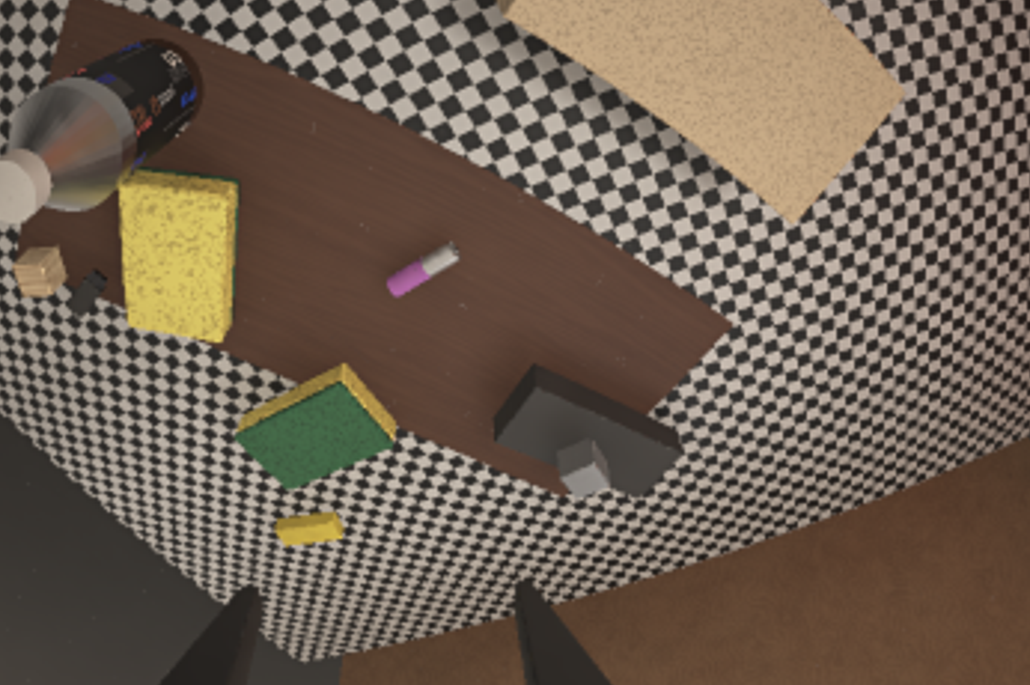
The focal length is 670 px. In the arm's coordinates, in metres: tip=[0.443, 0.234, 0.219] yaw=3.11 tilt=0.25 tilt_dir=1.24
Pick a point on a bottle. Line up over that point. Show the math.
Bottle: pixel (93, 129)
Where the gripper would land: (438, 158)
Offset right in the image ~ -0.148 m
Offset up in the image ~ 0.066 m
Image right, in the arm's axes = (cos(yaw), sin(yaw)) = (cos(3.11), sin(3.11)) = (-1.000, 0.032)
Image up, in the arm's axes = (-sin(yaw), cos(yaw)) = (-0.032, -1.000)
Move = offset right * image right + offset up * image up = -0.148 * (-1.000, 0.032) + 0.066 * (-0.032, -1.000) = (0.146, -0.071) m
New position = tip + move = (0.443, 0.234) + (0.146, -0.071) = (0.589, 0.163) m
Distance to move = sqrt(0.146**2 + (-0.071)**2) = 0.162 m
Lined up before moving (within 0.02 m)? 0.162 >= 0.02, so no
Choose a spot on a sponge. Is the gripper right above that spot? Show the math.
Sponge: pixel (180, 251)
Where the gripper would land: (438, 158)
Offset right in the image ~ -0.164 m
Offset up in the image ~ -0.045 m
Image right, in the arm's axes = (cos(yaw), sin(yaw)) = (cos(3.11), sin(3.11)) = (-1.000, 0.032)
Image up, in the arm's axes = (-sin(yaw), cos(yaw)) = (-0.032, -1.000)
Move = offset right * image right + offset up * image up = -0.164 * (-1.000, 0.032) + (-0.045) * (-0.032, -1.000) = (0.165, 0.040) m
New position = tip + move = (0.443, 0.234) + (0.165, 0.040) = (0.608, 0.274) m
Distance to move = sqrt(0.165**2 + 0.040**2) = 0.170 m
Lined up (within 0.02 m)? 0.170 >= 0.02, so no
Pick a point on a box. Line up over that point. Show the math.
Box: pixel (701, 31)
Where the gripper would land: (438, 158)
Offset right in the image ~ 0.121 m
Offset up in the image ~ 0.101 m
Image right, in the arm's axes = (cos(yaw), sin(yaw)) = (cos(3.11), sin(3.11)) = (-1.000, 0.032)
Image up, in the arm's axes = (-sin(yaw), cos(yaw)) = (-0.032, -1.000)
Move = offset right * image right + offset up * image up = 0.121 * (-1.000, 0.032) + 0.101 * (-0.032, -1.000) = (-0.124, -0.097) m
New position = tip + move = (0.443, 0.234) + (-0.124, -0.097) = (0.319, 0.137) m
Distance to move = sqrt((-0.124)**2 + (-0.097)**2) = 0.157 m
Lined up before moving (within 0.02 m)? 0.157 >= 0.02, so no
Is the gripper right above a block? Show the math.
Block: pixel (584, 469)
Where the gripper would land: (438, 158)
Offset right in the image ~ 0.106 m
Offset up in the image ~ -0.202 m
Image right, in the arm's axes = (cos(yaw), sin(yaw)) = (cos(3.11), sin(3.11)) = (-1.000, 0.032)
Image up, in the arm's axes = (-sin(yaw), cos(yaw)) = (-0.032, -1.000)
Move = offset right * image right + offset up * image up = 0.106 * (-1.000, 0.032) + (-0.202) * (-0.032, -1.000) = (-0.100, 0.205) m
New position = tip + move = (0.443, 0.234) + (-0.100, 0.205) = (0.343, 0.439) m
Distance to move = sqrt((-0.100)**2 + 0.205**2) = 0.228 m
Lined up (within 0.02 m)? 0.228 >= 0.02, so no
